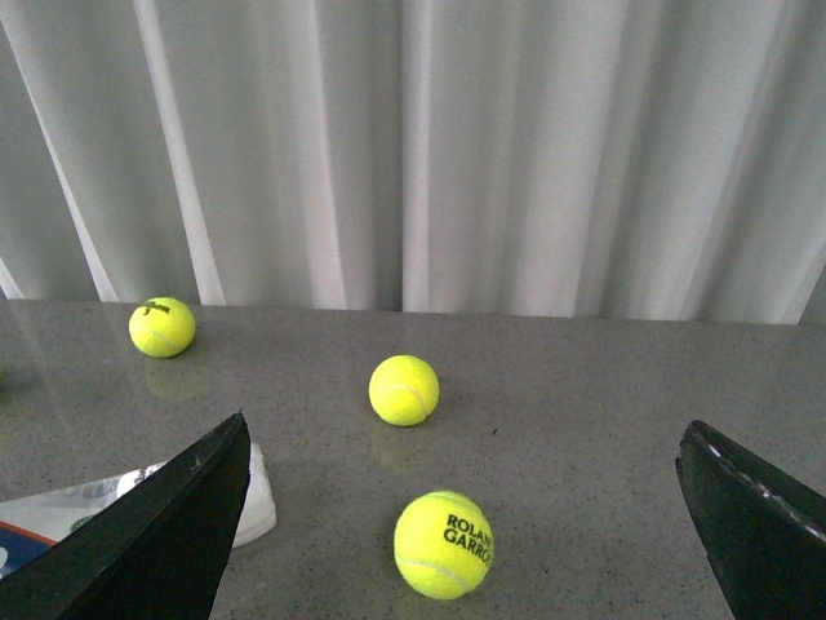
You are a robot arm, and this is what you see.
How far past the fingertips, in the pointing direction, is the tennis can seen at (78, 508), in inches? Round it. Roughly 7 inches ahead of the tips.
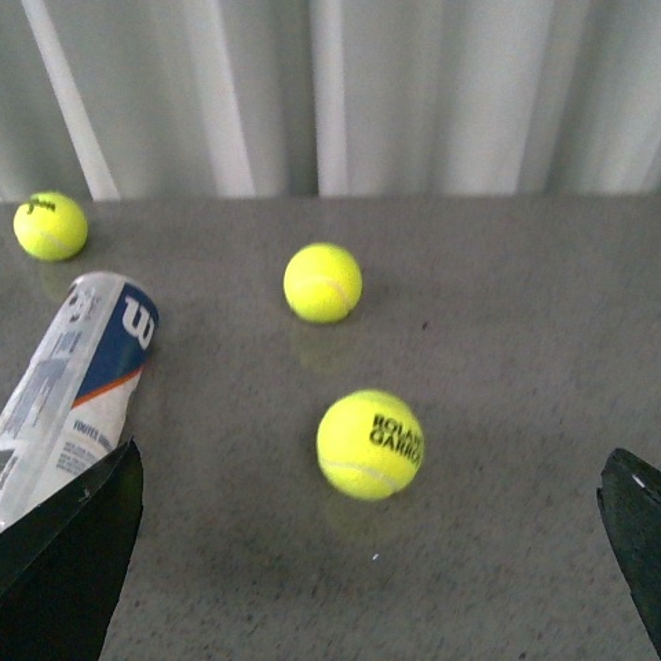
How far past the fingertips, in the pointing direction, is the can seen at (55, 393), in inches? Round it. Roughly 8 inches ahead of the tips.
